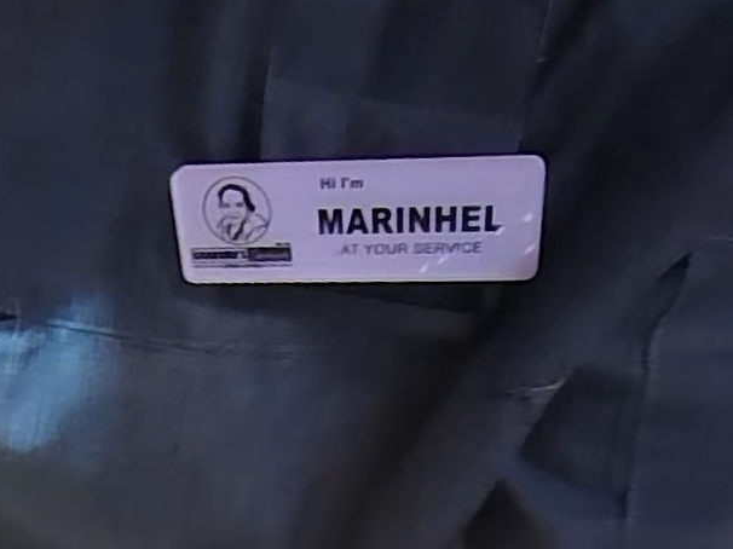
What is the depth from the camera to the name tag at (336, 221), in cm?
16.7
